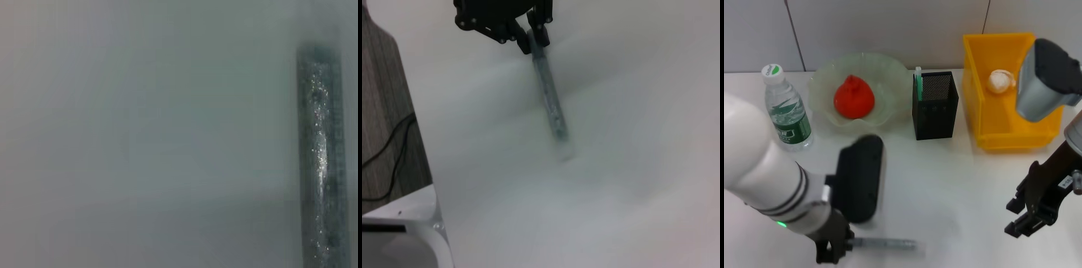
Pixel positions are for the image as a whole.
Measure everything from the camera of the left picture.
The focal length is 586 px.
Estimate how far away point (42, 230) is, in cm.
21.9
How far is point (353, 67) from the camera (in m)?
0.214
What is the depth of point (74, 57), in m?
0.229
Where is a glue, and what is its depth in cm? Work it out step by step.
Pixel: (321, 190)
Endpoints: (301, 185), (346, 182)
Size in the image = √((346 - 301)² + (185 - 182)²) = 45 px
Actual size ≈ 1.5 cm
Distance = focal length · actual size / size in the image = 586 · 1.5 / 45 = 19.5 cm
